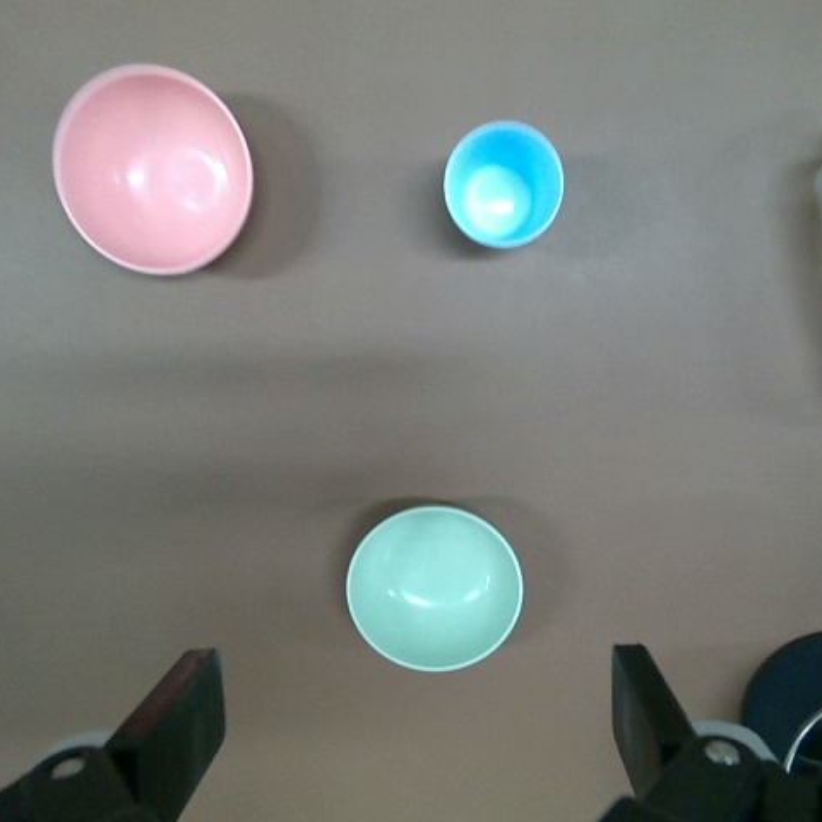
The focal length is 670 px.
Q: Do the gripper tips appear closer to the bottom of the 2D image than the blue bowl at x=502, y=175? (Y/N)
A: Y.
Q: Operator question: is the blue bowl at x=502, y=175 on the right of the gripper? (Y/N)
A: Y
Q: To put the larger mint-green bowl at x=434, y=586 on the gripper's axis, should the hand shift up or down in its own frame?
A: You'd move down.
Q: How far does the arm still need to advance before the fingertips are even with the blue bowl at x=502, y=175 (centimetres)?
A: I'd say 35.2 cm.
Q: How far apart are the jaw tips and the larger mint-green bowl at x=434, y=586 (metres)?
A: Distance is 0.403 m.
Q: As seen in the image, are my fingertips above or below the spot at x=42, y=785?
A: In the image, the fingertips are above the spot at x=42, y=785.
